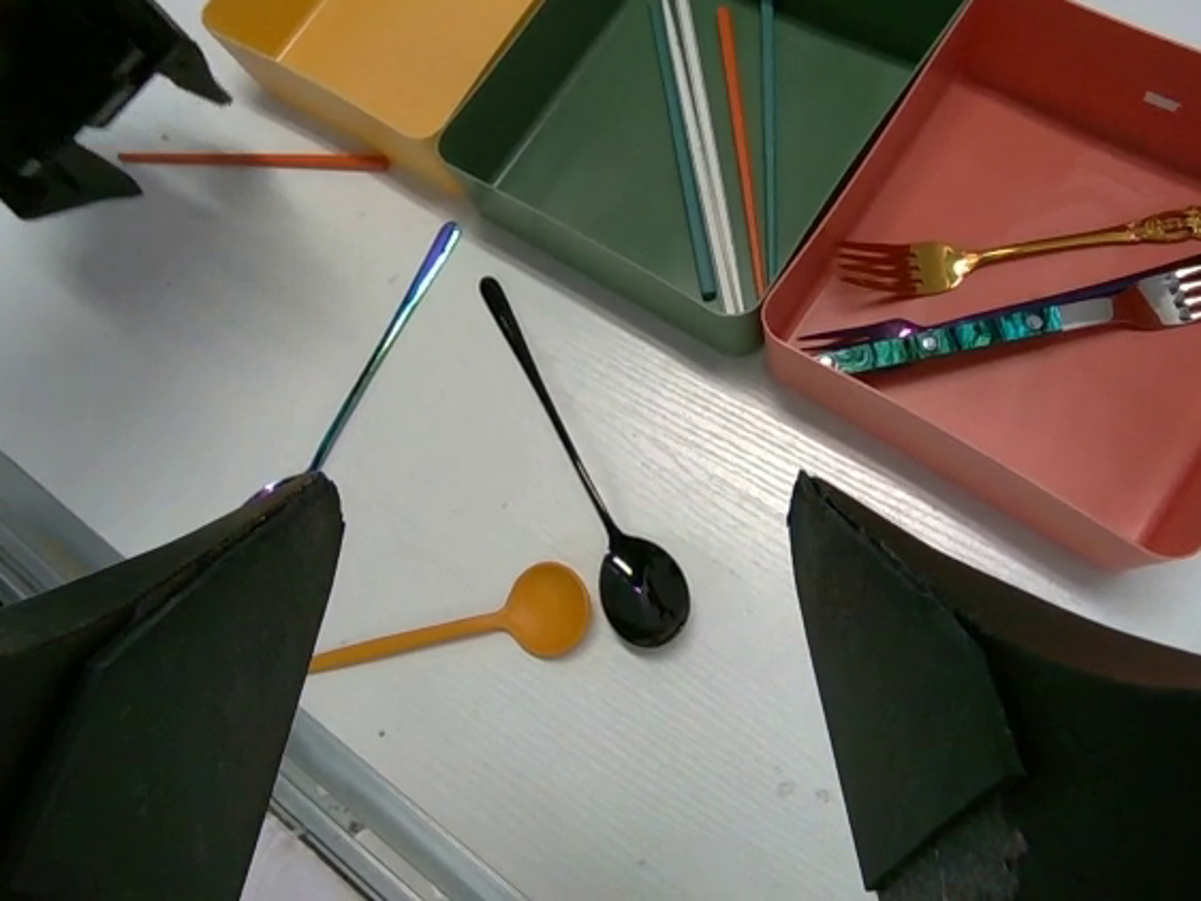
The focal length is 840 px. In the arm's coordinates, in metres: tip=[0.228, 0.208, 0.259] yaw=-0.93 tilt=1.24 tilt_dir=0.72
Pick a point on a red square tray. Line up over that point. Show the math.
Red square tray: at (1052, 120)
Spot straight below the gripper: (697, 619)
Offset right in the image ~ 0.184 m
Offset up in the image ~ 0.237 m
Image right, in the arm's axes = (cos(yaw), sin(yaw)) = (cos(-0.93), sin(-0.93)) = (0.598, -0.802)
Image up, in the arm's axes = (-sin(yaw), cos(yaw)) = (0.802, 0.598)
Move = offset right * image right + offset up * image up = 0.184 * (0.598, -0.802) + 0.237 * (0.802, 0.598) = (0.300, -0.006) m
New position = tip + move = (0.228, 0.208) + (0.300, -0.006) = (0.528, 0.202) m
Distance to move = sqrt(0.300**2 + (-0.006)**2) = 0.300 m
Lined up before the move (within 0.02 m)? 0.300 >= 0.02, so no
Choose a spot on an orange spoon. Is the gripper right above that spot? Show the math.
Orange spoon: at (543, 613)
Spot straight below the gripper: (697, 619)
Offset right in the image ~ -0.068 m
Offset up in the image ~ 0.002 m
Image right, in the arm's axes = (cos(yaw), sin(yaw)) = (cos(-0.93), sin(-0.93)) = (0.598, -0.802)
Image up, in the arm's axes = (-sin(yaw), cos(yaw)) = (0.802, 0.598)
Move = offset right * image right + offset up * image up = -0.068 * (0.598, -0.802) + 0.002 * (0.802, 0.598) = (-0.039, 0.056) m
New position = tip + move = (0.228, 0.208) + (-0.039, 0.056) = (0.189, 0.264) m
Distance to move = sqrt((-0.039)**2 + 0.056**2) = 0.068 m
Lined up (within 0.02 m)? 0.068 >= 0.02, so no
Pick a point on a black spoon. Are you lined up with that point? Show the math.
Black spoon: at (644, 590)
Spot straight below the gripper: (697, 619)
Offset right in the image ~ -0.022 m
Offset up in the image ~ 0.011 m
Image right, in the arm's axes = (cos(yaw), sin(yaw)) = (cos(-0.93), sin(-0.93)) = (0.598, -0.802)
Image up, in the arm's axes = (-sin(yaw), cos(yaw)) = (0.802, 0.598)
Move = offset right * image right + offset up * image up = -0.022 * (0.598, -0.802) + 0.011 * (0.802, 0.598) = (-0.004, 0.024) m
New position = tip + move = (0.228, 0.208) + (-0.004, 0.024) = (0.224, 0.232) m
Distance to move = sqrt((-0.004)**2 + 0.024**2) = 0.024 m
Lined up (within 0.02 m)? 0.024 >= 0.02, so no
